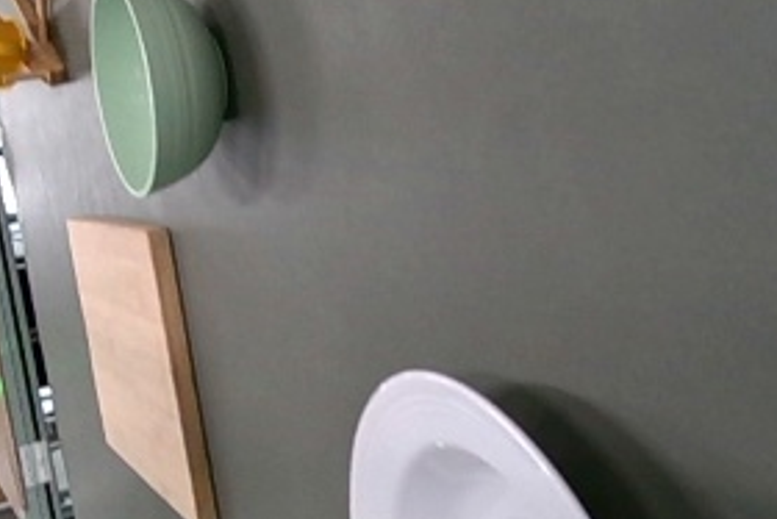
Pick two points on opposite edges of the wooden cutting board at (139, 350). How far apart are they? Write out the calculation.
Real size ≈ 23.8 cm
Endpoints: (117, 223), (165, 497)
Size in pixels = √((165 − 117)² + (497 − 223)²) = 278 px
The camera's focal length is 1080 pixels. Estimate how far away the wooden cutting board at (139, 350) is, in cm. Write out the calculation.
Depth = focal length × real size ÷ size in pixels = 1080 × 23.8 ÷ 278 = 92.5 cm
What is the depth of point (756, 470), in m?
0.309
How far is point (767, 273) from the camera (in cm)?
29.3
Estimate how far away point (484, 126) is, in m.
0.406
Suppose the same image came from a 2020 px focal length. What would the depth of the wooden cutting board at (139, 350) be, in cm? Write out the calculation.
Depth = focal length × real size ÷ size in pixels = 2020 × 23.8 ÷ 278 = 172.9 cm
